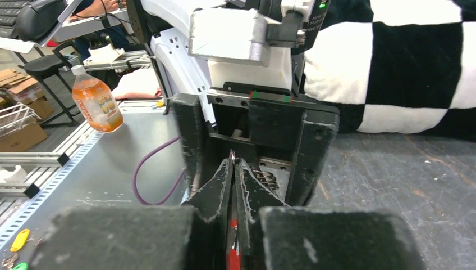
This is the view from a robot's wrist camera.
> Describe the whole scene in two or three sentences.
A tilted view of a workspace shows a white and black robotic device in the middle, with dark gripper fingers reaching in from the bottom edge. A black-and-white checkered material is at the upper right above a dark grey surface. On the left there is a bottle with orange contents, with cardboard boxes and other clutter further back.
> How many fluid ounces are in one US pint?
16 fluid ounces
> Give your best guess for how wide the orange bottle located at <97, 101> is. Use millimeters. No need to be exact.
about 101 millimetres
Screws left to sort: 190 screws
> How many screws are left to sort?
190 screws
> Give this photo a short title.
Robot gripper in a cluttered workspace
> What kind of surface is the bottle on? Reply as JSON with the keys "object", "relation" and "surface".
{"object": "bottle", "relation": "on", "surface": "light grey flat surface"}
